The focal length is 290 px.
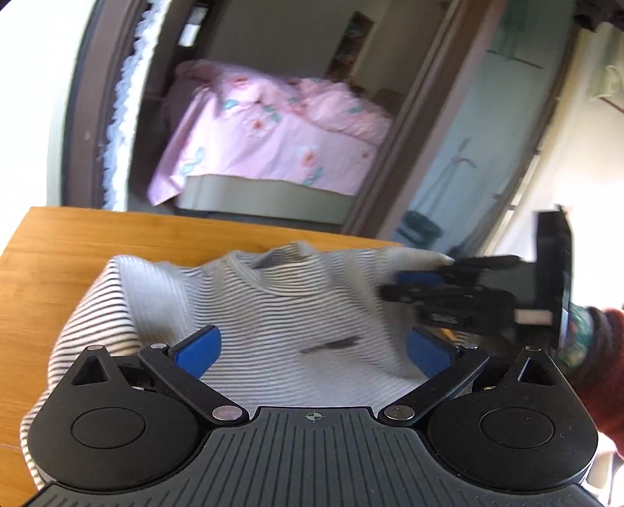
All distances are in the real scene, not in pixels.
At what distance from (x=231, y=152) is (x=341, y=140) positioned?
526mm

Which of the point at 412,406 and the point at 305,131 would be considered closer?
the point at 412,406

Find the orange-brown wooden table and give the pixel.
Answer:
(59, 265)

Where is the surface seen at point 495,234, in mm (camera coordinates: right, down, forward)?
(967, -115, 1315)

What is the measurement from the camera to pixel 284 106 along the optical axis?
1079 mm

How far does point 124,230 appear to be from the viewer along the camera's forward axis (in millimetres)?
259

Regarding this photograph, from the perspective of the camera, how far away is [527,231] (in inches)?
46.37

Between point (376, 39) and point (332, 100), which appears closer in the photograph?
point (332, 100)

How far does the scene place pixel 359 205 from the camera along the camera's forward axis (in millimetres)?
860

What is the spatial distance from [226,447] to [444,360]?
3.27 inches

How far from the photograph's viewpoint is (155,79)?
270.7cm

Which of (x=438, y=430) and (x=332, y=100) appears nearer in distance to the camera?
(x=438, y=430)

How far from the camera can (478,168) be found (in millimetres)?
1329

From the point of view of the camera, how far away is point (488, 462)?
0.124ft

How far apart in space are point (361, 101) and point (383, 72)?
2.310m

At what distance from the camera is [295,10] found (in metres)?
2.392

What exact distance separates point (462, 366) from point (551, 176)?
61.68 inches

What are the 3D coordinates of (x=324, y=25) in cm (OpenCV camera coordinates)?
(14.0, -273.7, 265.0)
